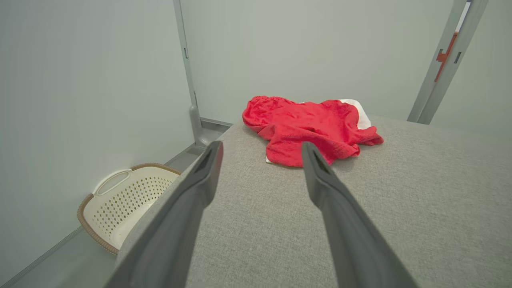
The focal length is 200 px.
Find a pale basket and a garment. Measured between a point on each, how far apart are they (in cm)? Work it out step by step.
Pale basket: at (113, 208), depth ≈ 56.8 cm
Garment: at (308, 127), depth ≈ 31.6 cm
Gap in the image plane ≈ 56.1 cm
Depth gap = 56.8 − 31.6 = 25.2 cm
Distance = √(gap in the image plane² + depth gap²) = √(56.1² + 25.2²) = 61.5 cm
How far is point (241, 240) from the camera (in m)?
0.213
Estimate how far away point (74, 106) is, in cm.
42.7
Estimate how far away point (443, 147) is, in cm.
33.9
